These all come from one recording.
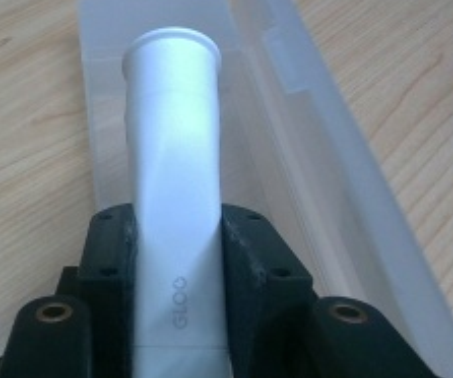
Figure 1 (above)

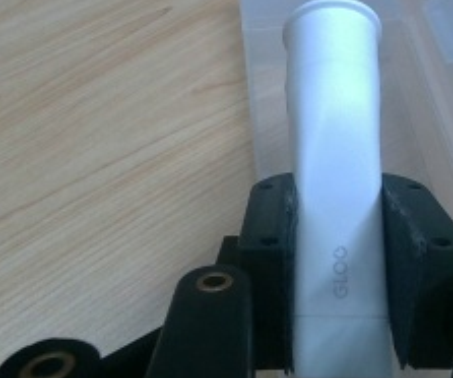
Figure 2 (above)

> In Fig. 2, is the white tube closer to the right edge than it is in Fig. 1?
yes
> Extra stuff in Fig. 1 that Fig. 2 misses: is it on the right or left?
right
